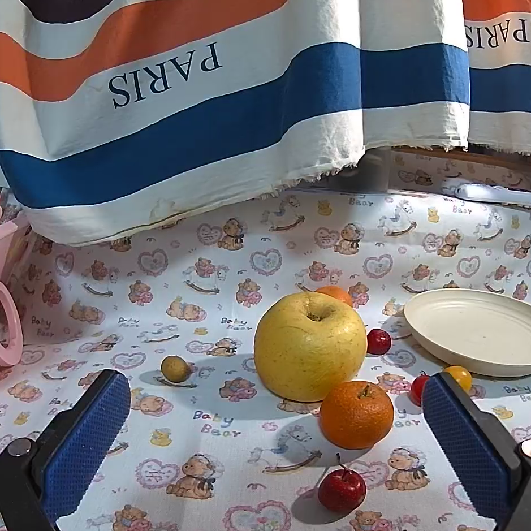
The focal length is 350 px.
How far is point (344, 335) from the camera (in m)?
0.24
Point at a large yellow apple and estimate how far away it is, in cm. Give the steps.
Pixel: (311, 337)
Edges: (254, 347), (366, 347)
Span in pixels = 366 - 254 = 112 px
Actual span ≈ 8.3 cm
Distance from the camera = focal length * actual span / span in pixels = 350 * 8.3 / 112 = 25.9 cm
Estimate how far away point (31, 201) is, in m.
0.29
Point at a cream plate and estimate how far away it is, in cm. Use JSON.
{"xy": [493, 335], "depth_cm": 33.2}
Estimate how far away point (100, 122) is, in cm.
30.6
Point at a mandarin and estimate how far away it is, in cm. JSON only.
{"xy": [355, 411], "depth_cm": 19.8}
